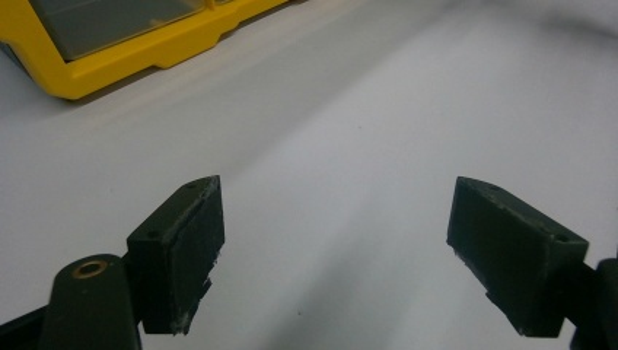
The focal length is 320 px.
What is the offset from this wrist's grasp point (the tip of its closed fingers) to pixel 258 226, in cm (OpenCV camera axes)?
(-3.8, 2.2, 6.5)

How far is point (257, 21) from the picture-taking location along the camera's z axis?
1.008 ft

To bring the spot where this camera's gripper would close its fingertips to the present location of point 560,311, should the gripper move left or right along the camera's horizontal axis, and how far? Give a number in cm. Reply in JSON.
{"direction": "right", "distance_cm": 4.5}

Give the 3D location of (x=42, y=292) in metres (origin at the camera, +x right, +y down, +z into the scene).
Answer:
(-0.123, 0.054, 0.146)

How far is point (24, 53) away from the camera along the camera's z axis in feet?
0.58

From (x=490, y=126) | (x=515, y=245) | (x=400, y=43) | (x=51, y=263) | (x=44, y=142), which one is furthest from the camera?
(x=400, y=43)

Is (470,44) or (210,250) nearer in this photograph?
(210,250)

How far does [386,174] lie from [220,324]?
133 millimetres

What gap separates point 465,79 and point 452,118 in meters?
0.06

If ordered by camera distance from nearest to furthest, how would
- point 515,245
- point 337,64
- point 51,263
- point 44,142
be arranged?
point 515,245, point 51,263, point 44,142, point 337,64

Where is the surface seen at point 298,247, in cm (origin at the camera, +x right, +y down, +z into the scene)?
(-0.6, 4.0, 17.4)

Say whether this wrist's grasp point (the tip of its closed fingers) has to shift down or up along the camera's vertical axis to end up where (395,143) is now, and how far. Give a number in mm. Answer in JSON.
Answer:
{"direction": "up", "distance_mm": 30}

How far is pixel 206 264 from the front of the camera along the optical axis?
78mm

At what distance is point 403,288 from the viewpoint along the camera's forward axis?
0.546 feet

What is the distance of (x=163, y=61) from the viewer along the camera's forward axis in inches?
9.70

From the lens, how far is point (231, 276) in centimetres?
16.0

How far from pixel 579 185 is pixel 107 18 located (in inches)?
13.61

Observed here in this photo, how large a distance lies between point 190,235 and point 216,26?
0.24 meters

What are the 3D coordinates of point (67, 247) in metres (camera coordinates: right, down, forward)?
(-0.123, 0.037, 0.159)

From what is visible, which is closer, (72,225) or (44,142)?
(72,225)

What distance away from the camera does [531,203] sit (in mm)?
209

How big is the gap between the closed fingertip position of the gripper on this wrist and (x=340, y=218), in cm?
7.7

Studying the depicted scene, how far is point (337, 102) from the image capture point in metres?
0.25

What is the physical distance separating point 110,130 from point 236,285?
0.14 metres

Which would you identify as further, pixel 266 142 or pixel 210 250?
pixel 266 142

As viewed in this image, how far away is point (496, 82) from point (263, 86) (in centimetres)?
21.2

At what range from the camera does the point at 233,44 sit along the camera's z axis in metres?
0.28
